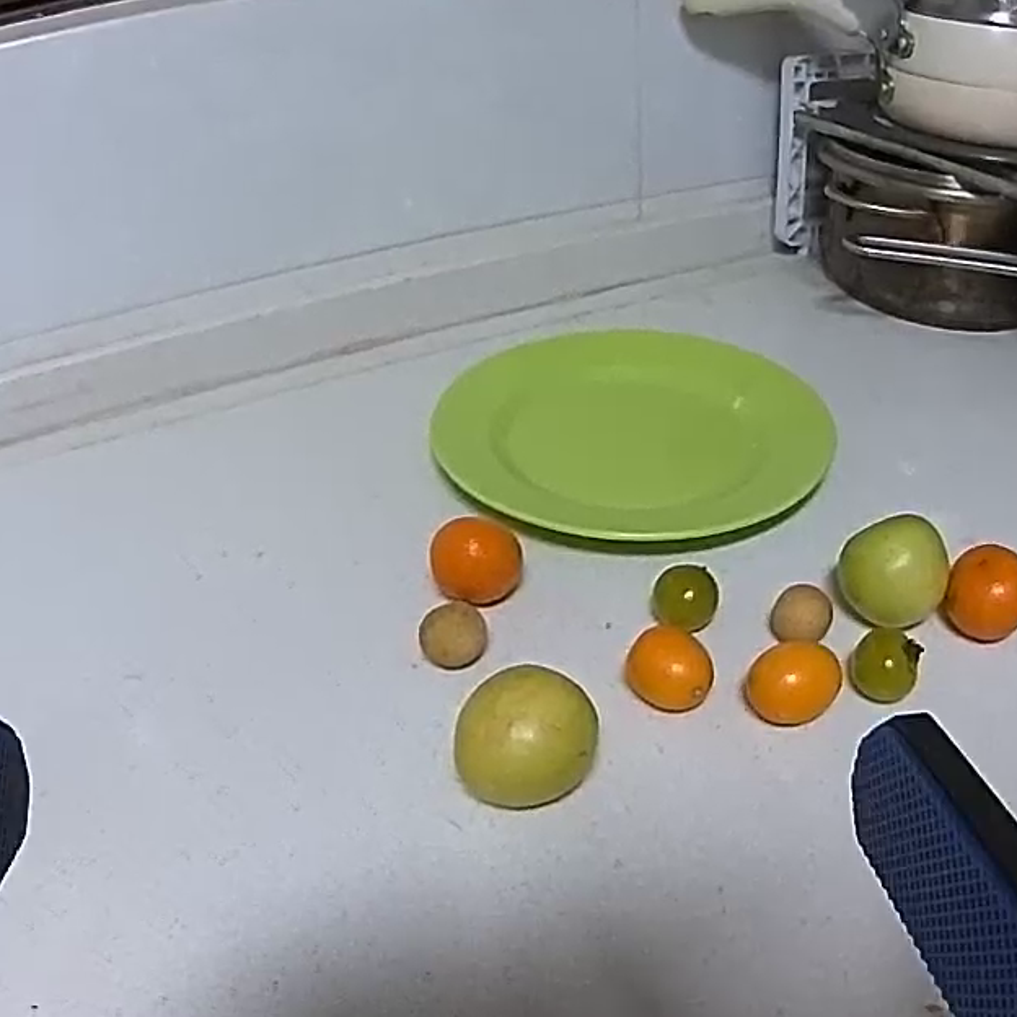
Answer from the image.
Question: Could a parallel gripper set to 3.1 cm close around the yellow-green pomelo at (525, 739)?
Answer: no

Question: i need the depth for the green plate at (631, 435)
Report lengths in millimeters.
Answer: I'd estimate 555 mm.

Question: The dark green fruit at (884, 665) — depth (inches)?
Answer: 14 in or so.

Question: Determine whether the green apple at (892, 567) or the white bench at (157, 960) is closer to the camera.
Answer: The white bench, by the look of it.

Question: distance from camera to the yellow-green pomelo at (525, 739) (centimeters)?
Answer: The camera is 33 cm from the yellow-green pomelo at (525, 739).

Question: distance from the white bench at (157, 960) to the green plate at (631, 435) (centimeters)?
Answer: Roughly 37 cm.

